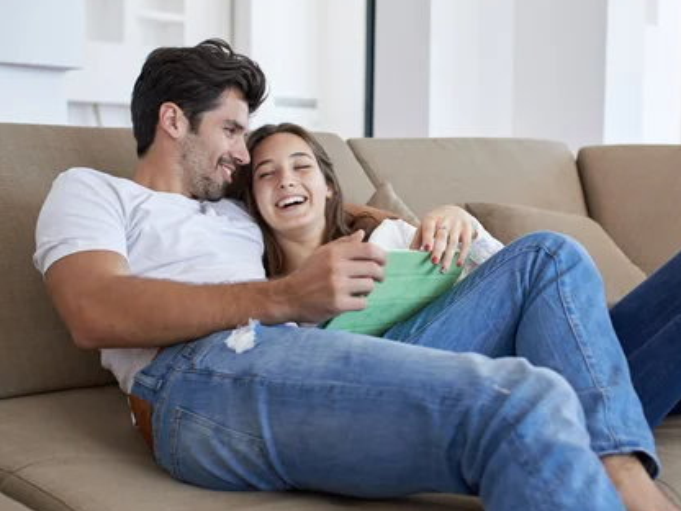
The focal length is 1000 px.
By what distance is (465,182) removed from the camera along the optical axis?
8.28 ft

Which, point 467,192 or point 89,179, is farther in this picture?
point 467,192

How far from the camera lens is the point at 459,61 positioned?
14.8 ft

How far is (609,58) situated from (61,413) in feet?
10.3

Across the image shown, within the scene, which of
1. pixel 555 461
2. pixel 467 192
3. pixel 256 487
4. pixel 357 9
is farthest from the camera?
pixel 357 9

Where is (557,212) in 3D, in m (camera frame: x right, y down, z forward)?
(0.57, -0.11, 2.58)

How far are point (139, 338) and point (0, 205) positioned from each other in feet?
1.59

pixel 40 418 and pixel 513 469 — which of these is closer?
pixel 513 469

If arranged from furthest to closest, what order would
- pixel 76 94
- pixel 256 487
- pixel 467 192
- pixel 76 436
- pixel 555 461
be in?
1. pixel 76 94
2. pixel 467 192
3. pixel 76 436
4. pixel 256 487
5. pixel 555 461

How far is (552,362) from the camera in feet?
4.09

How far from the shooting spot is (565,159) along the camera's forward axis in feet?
9.47

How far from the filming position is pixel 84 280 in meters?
1.35

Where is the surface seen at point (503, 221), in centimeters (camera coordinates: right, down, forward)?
(38, -8, 230)

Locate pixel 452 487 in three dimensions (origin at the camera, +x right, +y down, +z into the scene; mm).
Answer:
(125, 258, 1113)

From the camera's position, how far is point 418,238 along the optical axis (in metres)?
1.56

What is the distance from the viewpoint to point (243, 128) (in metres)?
1.78

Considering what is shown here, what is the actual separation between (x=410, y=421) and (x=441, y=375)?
0.06 m

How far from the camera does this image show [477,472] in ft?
3.50

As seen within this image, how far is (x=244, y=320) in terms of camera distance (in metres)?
1.31

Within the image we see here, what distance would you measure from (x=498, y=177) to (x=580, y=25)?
179 cm

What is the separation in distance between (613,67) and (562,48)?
0.78 feet

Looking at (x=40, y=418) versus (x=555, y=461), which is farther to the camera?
(x=40, y=418)

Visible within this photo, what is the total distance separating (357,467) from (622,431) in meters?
0.32
